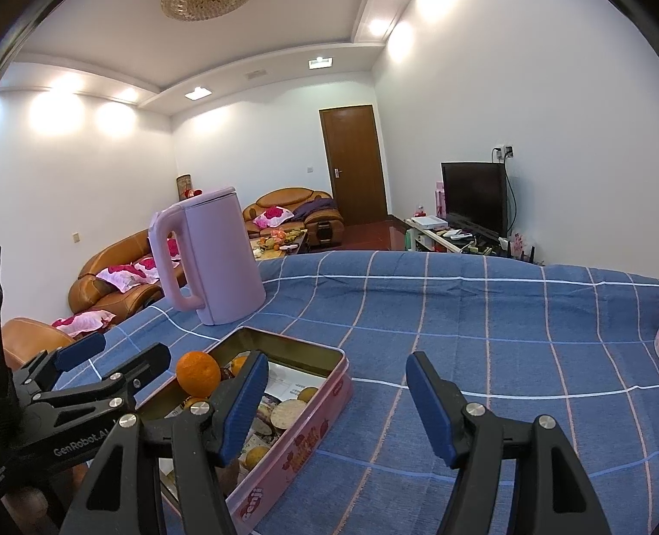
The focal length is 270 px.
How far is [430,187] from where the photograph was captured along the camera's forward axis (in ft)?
8.471

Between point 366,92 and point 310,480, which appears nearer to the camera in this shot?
point 310,480

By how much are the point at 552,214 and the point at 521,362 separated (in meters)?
1.268

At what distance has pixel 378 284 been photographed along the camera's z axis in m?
0.383

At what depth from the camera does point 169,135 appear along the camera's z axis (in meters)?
3.590

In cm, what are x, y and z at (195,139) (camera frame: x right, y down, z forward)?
(-229.6, -224.1, 374.4)

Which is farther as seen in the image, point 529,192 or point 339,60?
point 339,60

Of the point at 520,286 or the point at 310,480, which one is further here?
the point at 520,286

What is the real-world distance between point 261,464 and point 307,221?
3.238 meters

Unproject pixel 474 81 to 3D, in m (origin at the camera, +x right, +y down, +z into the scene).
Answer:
(0.984, -1.320, 1.298)

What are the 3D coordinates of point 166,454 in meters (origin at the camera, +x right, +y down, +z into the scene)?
(-0.055, 0.061, 0.059)

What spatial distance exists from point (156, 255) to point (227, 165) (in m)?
4.239

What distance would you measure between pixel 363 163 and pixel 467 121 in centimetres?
265.6

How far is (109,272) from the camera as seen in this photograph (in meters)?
1.736

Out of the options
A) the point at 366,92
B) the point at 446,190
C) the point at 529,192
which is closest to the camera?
the point at 529,192

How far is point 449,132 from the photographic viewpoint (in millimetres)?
1886

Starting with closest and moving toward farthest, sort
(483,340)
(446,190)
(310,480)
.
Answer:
(310,480) < (483,340) < (446,190)

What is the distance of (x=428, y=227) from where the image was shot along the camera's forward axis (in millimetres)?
1966

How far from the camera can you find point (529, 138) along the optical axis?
100.7 centimetres

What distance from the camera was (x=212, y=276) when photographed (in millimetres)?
392

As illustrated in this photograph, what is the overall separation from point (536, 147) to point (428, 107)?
1.457m

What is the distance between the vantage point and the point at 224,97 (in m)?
3.562

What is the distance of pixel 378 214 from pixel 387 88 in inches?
83.50
